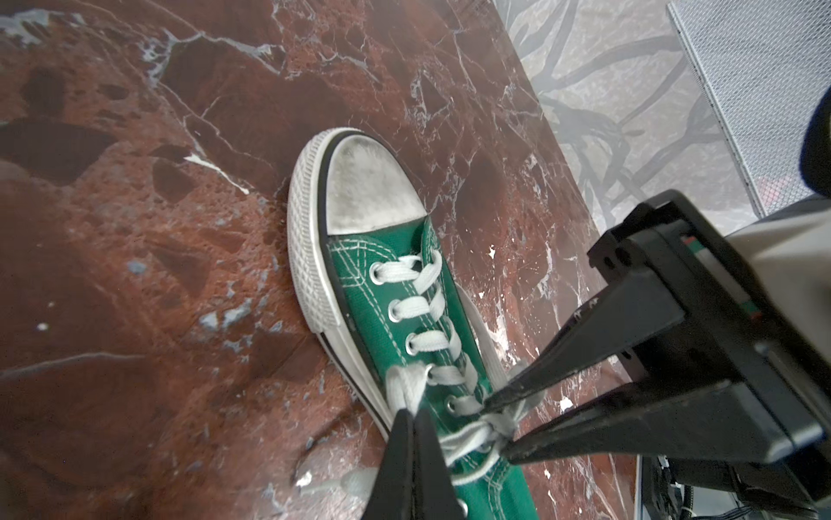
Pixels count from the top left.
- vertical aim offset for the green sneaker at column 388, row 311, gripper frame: up: 0.010 m
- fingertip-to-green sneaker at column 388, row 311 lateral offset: left: 0.010 m
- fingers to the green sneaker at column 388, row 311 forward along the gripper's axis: 0.045 m
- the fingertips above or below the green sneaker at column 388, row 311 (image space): below
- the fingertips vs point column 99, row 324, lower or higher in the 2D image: lower
